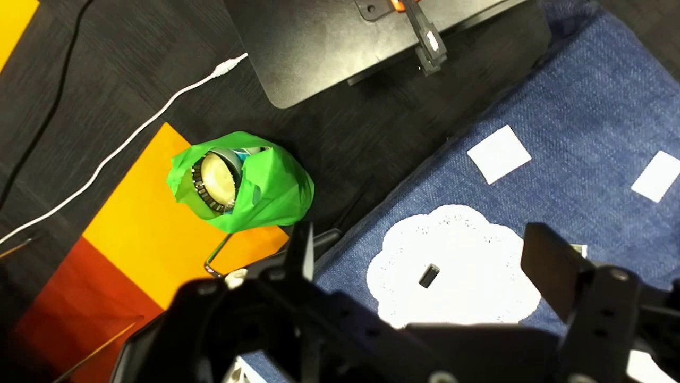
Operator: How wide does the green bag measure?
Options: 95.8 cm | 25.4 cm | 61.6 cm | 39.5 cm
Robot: 39.5 cm
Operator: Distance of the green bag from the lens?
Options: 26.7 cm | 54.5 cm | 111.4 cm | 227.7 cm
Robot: 111.4 cm
